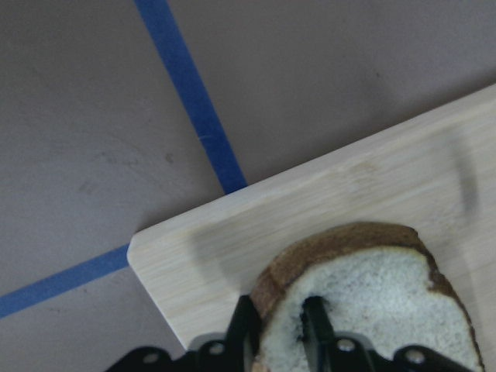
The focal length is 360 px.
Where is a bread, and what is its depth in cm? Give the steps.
Pixel: (381, 284)
Edge pixels: (251, 297), (456, 296)
Apparent size = sqrt((456 - 251)^2 + (297 - 296)^2) = 205 px
Real size: about 8.2 cm
Depth = focal length * real size / apparent size = 360 * 8.2 / 205 = 14.4 cm
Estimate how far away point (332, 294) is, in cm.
13.7
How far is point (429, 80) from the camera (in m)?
0.140
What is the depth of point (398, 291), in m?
0.138
